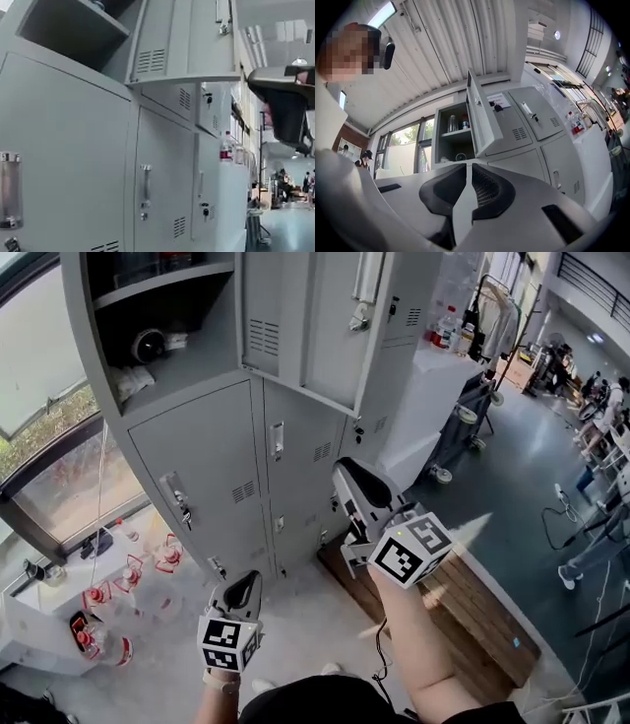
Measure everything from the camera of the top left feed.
Please compare the surface at (270, 41) and the open door located at (193, 22) and say which is nearer to the camera.
The open door located at (193, 22).

How much distance lies between the surface at (270, 41) and the surface at (38, 131), point to point?
Approx. 6155 millimetres.

Please report the distance between the lens and the surface at (190, 150).
Approx. 617 millimetres.

distance from camera to the surface at (314, 127)?
Approx. 149 millimetres.

Of the surface at (71, 242) and the surface at (203, 226), which one is farther from the camera?
The surface at (203, 226).

Tell me the distance from the viewpoint to the surface at (57, 201).
Approx. 260 millimetres.

The open door located at (193, 22) to the surface at (71, 242), how far?
Approx. 552 millimetres.

